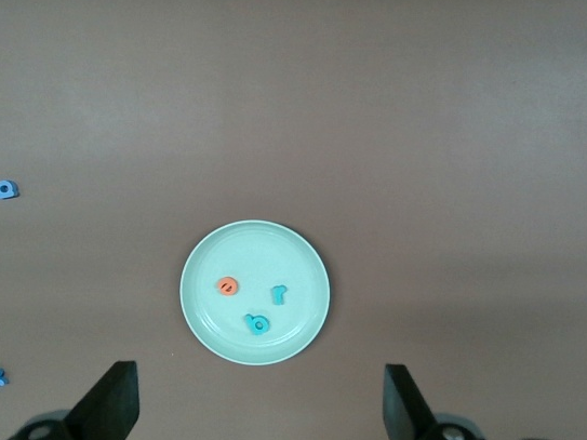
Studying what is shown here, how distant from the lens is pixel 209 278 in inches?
22.39

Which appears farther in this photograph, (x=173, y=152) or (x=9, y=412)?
(x=9, y=412)

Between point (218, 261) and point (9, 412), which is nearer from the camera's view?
point (218, 261)

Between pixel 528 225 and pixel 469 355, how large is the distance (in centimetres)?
19.3

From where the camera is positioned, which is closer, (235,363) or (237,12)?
(237,12)

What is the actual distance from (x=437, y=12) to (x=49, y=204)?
57.3 cm

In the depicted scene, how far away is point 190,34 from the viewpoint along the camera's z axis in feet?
1.764

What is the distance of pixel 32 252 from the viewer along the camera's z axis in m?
0.583

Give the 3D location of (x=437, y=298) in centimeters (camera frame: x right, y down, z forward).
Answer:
(19.5, 10.7, 56.6)

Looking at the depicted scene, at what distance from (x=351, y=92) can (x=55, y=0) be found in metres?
0.404

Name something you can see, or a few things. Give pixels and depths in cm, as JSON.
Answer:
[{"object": "green plate", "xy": [258, 250], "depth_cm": 56.2}]

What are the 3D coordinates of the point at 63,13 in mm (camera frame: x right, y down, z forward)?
(-301, -270, 541)

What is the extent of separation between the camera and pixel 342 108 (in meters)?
0.542

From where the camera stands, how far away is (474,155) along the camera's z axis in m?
0.542

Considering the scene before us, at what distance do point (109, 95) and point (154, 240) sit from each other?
0.201 meters

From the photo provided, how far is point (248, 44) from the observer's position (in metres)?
0.537

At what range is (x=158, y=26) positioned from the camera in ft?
1.765

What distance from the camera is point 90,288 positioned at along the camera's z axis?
585 millimetres
